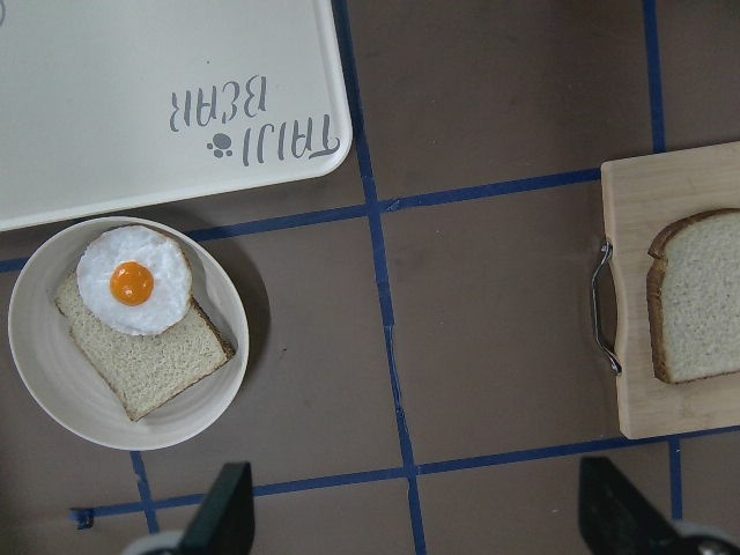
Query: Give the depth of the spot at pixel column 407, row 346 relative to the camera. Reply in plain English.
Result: Depth: 46.8 centimetres.
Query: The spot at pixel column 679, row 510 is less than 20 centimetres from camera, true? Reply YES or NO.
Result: NO
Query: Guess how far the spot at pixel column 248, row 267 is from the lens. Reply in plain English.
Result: Close to 45.9 centimetres.
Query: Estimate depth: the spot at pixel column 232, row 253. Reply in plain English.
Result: Its depth is about 45.7 centimetres.
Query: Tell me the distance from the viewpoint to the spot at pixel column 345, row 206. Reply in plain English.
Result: The spot at pixel column 345, row 206 sits about 44.7 centimetres away.
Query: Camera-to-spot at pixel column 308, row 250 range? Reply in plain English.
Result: That's 45.5 centimetres.
